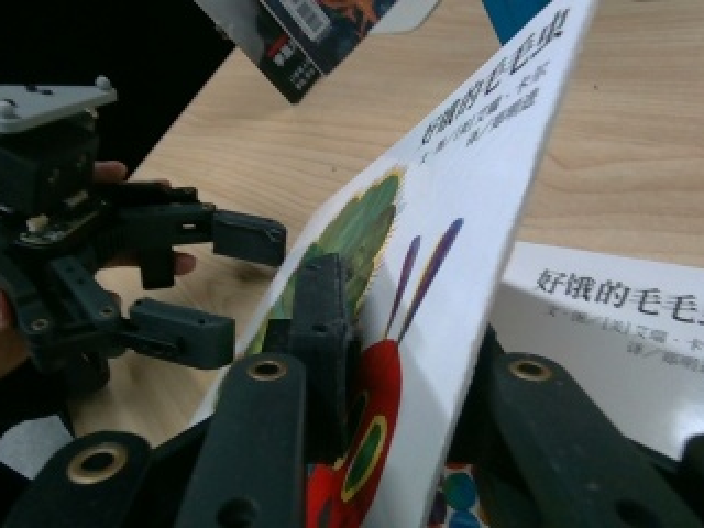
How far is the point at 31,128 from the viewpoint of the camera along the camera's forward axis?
202 mm

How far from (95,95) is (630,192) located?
0.749 ft

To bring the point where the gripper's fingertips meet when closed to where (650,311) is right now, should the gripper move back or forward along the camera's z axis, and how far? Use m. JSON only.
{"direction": "forward", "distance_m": 0.033}

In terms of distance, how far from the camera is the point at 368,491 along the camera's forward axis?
7.3cm

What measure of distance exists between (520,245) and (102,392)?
0.281m

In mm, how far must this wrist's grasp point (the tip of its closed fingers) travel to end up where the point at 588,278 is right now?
89

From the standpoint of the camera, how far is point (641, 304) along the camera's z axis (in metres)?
0.148

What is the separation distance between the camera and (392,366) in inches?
3.28

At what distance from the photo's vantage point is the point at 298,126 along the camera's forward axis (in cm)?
34.4

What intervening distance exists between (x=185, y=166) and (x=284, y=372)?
406mm

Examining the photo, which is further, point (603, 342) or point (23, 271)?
point (23, 271)

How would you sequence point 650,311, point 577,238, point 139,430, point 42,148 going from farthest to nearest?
point 139,430
point 42,148
point 577,238
point 650,311

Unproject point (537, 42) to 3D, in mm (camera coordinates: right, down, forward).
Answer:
(33, -40, 87)

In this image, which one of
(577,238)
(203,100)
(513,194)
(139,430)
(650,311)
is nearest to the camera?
(513,194)

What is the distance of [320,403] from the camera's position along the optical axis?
82 millimetres

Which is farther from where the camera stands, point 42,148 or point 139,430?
point 139,430

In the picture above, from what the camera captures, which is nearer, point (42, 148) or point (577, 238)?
point (577, 238)

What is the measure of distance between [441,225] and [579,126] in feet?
0.456

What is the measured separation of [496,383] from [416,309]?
2.0 centimetres

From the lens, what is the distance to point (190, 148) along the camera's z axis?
453 mm

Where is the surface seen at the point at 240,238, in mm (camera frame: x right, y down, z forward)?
(-58, -13, 248)

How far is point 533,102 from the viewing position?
7.8 cm

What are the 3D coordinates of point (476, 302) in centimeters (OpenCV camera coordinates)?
(1.8, 0.5, 6.9)

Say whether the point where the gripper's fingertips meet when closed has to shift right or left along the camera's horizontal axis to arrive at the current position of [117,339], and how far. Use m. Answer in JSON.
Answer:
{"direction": "left", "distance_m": 0.094}

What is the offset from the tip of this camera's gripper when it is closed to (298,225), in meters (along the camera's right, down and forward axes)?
(-0.035, -0.029, 0.165)

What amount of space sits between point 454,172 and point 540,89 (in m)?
0.024

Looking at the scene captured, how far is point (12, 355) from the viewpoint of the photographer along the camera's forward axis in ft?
0.798
